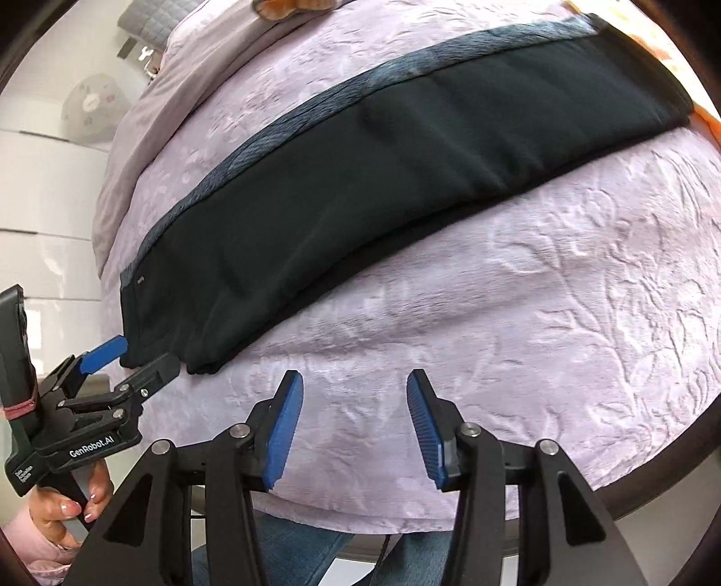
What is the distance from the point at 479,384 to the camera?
150mm

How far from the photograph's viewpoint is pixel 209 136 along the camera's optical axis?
28.4 centimetres

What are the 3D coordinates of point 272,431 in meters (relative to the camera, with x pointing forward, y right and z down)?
(0.077, -0.026, 0.040)

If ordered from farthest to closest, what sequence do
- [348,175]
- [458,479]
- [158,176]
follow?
[158,176] → [348,175] → [458,479]

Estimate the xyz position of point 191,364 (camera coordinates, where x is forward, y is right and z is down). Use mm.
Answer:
(243, -170, 62)

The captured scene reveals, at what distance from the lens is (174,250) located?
0.269 m

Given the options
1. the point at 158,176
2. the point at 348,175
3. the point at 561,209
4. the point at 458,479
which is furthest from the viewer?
the point at 158,176

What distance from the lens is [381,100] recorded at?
0.553ft

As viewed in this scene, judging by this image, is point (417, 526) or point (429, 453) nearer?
point (429, 453)

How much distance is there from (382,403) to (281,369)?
8.6 cm

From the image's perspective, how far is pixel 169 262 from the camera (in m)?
0.275

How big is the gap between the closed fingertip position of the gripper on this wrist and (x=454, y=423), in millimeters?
59

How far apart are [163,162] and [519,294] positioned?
0.530 m

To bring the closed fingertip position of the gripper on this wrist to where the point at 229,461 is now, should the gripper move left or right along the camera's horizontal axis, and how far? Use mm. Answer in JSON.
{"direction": "left", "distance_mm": 35}

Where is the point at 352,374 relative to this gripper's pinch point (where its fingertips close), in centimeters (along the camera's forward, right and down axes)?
(6.0, -0.4, 1.2)

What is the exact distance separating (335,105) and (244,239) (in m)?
0.138

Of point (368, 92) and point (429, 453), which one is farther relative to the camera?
point (368, 92)

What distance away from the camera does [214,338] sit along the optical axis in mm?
230

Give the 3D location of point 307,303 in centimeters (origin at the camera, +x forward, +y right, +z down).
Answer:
(19.3, -3.4, -0.1)

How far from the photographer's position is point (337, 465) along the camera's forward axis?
0.614 feet

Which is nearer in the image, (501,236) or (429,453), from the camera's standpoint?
(429,453)

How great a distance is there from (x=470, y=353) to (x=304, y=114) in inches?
9.14

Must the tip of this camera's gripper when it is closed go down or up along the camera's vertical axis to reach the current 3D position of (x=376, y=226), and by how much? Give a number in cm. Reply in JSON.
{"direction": "up", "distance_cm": 8.3}

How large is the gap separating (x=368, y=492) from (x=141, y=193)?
56.7cm

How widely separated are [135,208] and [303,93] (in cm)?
39.3

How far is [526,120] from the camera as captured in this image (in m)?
0.126

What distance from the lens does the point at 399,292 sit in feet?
0.560
